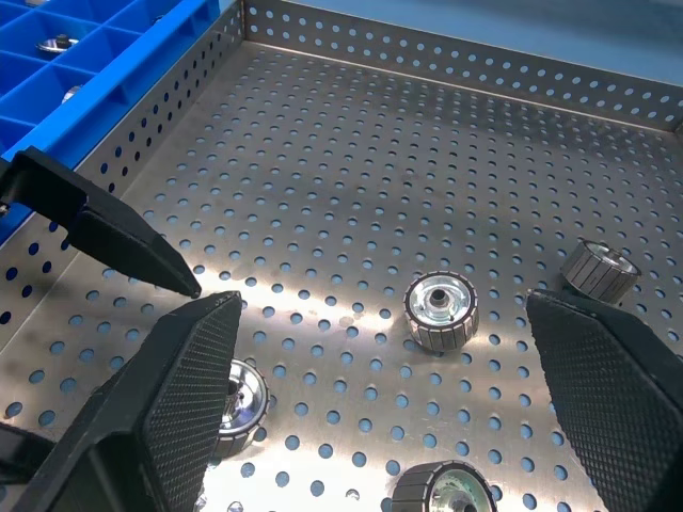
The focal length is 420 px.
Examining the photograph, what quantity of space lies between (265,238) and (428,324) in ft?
0.405

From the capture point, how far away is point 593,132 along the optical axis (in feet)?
1.364

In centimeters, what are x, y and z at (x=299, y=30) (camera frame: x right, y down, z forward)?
(-3.6, -22.3, 41.5)

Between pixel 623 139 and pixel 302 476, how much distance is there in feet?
1.410

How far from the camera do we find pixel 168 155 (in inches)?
12.58

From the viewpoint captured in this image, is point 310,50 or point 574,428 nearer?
point 574,428

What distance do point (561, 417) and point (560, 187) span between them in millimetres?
317

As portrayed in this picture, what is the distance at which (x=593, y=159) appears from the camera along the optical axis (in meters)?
0.386

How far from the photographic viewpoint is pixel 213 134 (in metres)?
0.343

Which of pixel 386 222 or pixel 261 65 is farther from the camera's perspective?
pixel 261 65

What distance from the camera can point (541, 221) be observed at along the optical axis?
0.327 metres

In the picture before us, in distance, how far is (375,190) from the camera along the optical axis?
0.326 m

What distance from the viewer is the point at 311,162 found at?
1.102ft

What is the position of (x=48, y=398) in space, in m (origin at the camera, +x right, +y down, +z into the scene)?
(-0.140, 0.070, 0.204)

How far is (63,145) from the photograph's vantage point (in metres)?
0.224

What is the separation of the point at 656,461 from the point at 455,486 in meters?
0.128

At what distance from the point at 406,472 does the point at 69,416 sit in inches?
6.33

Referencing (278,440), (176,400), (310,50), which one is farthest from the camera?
(310,50)

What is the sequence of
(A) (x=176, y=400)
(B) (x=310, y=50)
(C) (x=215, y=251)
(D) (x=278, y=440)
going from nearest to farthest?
(A) (x=176, y=400) < (D) (x=278, y=440) < (C) (x=215, y=251) < (B) (x=310, y=50)

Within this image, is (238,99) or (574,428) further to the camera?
(238,99)

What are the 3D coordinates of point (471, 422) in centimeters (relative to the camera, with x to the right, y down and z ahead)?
(7.2, 8.9, 22.3)

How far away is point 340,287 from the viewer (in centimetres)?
26.8
